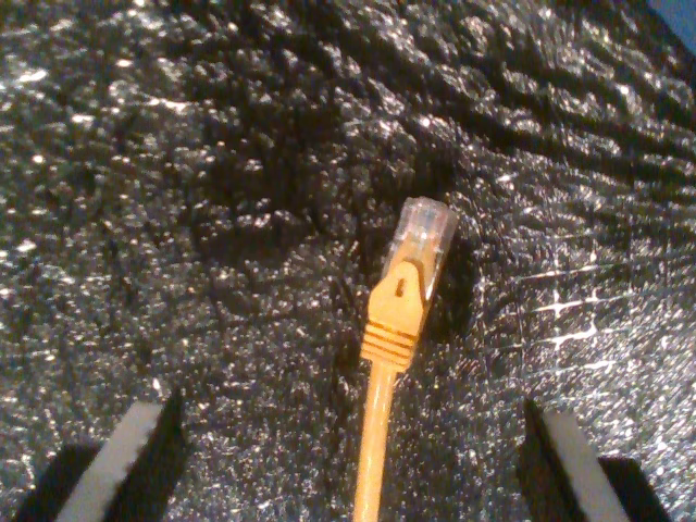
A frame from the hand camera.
the spot at pixel [658, 26] distance from lens (centimetres):
14.4
the spot at pixel [234, 206] observed depth (centimetres):
15.0
distance from the spot at pixel [431, 97] to the spot at pixel [299, 434] (centimetres):
9.2
distance from the spot at pixel [234, 206] to the spot at pixel [309, 111] (centimetres):
2.7
